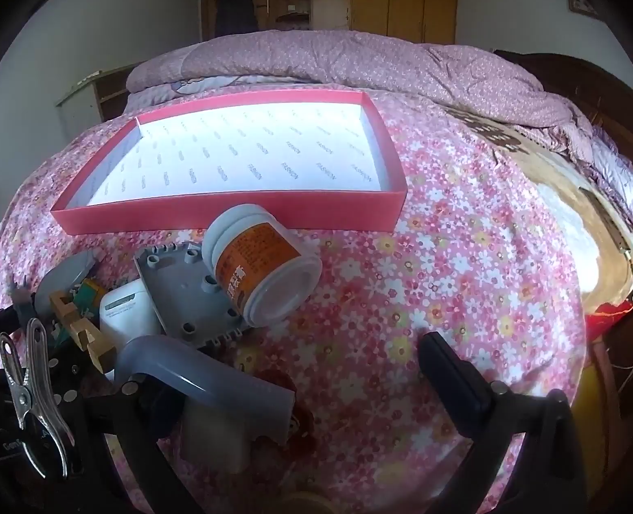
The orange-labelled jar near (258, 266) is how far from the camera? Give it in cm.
9.0 cm.

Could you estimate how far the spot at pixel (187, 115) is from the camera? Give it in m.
The spot at pixel (187, 115) sits about 0.232 m away.

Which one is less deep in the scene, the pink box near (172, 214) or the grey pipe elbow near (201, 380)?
The grey pipe elbow is closest.

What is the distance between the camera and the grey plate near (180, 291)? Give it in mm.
Around 110 mm.

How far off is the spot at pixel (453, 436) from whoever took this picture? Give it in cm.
It's about 7.8 cm away.

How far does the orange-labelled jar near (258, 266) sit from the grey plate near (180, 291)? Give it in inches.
Around 2.0 in, point to point.

